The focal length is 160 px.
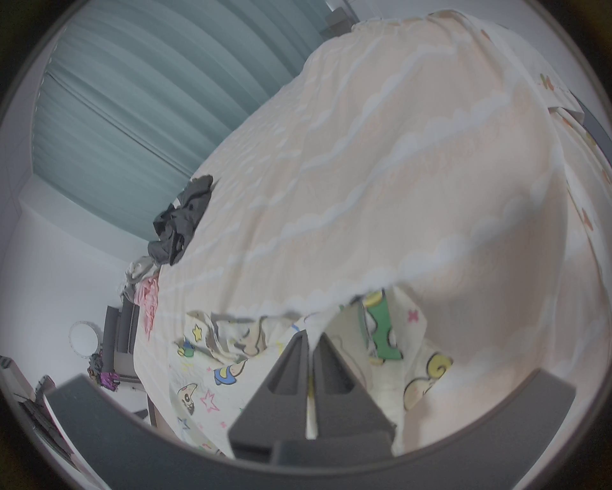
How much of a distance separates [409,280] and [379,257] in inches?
1.06

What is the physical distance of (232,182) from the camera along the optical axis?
1.291 ft

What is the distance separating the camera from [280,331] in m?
0.131

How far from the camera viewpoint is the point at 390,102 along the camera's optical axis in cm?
11.0

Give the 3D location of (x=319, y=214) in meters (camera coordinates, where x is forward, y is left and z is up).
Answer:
(0.163, -0.014, 0.031)

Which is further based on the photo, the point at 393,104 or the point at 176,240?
the point at 176,240

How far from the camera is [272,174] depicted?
0.256 m

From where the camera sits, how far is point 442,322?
0.077 meters

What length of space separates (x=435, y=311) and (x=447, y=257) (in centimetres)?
3.5

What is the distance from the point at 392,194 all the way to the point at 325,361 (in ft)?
0.390

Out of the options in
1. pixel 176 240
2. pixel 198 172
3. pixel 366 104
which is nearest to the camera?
pixel 366 104

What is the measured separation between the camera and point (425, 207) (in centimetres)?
9.9

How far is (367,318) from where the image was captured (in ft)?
0.316

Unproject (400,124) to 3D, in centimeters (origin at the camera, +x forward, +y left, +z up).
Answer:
(10.7, -7.9, 10.1)

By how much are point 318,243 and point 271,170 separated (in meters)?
0.183

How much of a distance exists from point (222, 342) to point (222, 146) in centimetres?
107.9

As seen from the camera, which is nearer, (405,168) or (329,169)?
(405,168)

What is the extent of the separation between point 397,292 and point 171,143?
5.807 ft

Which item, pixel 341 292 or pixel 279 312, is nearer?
pixel 341 292

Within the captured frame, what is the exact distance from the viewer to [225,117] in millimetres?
983

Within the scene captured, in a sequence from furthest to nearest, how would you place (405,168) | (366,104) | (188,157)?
(188,157)
(366,104)
(405,168)

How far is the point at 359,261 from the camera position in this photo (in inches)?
4.84

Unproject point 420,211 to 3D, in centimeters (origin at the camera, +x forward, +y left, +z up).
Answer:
(10.1, -8.2, 2.4)
